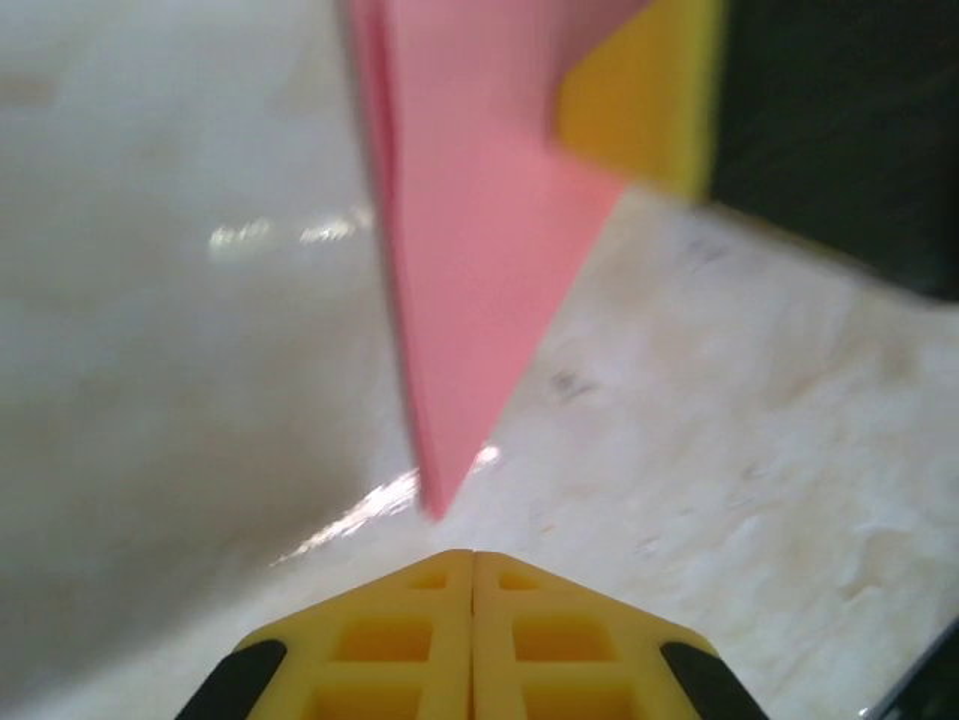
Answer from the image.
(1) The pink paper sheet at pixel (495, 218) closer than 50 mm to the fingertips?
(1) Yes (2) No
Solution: 2
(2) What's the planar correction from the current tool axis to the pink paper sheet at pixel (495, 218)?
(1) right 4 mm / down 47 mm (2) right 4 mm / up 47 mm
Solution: 2
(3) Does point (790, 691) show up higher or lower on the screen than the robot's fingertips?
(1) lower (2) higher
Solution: 1
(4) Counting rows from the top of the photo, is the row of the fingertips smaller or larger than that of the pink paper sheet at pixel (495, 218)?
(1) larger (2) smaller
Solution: 1
